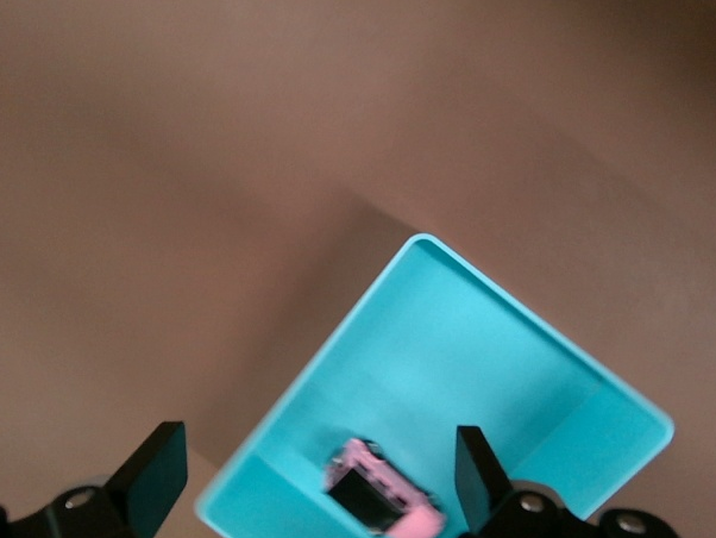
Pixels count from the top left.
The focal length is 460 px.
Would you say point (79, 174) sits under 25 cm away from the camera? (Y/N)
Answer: N
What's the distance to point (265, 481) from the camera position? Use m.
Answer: 0.481 m
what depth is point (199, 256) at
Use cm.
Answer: 46.9 cm
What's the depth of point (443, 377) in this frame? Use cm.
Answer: 45.5 cm
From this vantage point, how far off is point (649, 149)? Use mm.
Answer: 398 mm
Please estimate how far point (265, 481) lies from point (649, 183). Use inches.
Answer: 18.5 in
